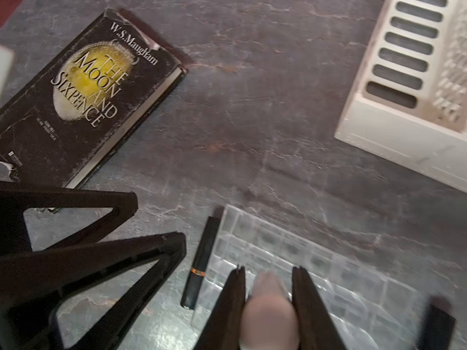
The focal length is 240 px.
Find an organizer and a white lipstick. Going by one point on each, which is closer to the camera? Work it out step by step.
Organizer: pixel (354, 269), depth ≈ 23.7 cm
White lipstick: pixel (270, 308), depth ≈ 7.2 cm
Depths: 7.2 < 23.7
Closer: white lipstick
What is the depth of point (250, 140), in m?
0.28
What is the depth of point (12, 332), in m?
0.07
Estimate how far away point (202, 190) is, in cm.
27.2
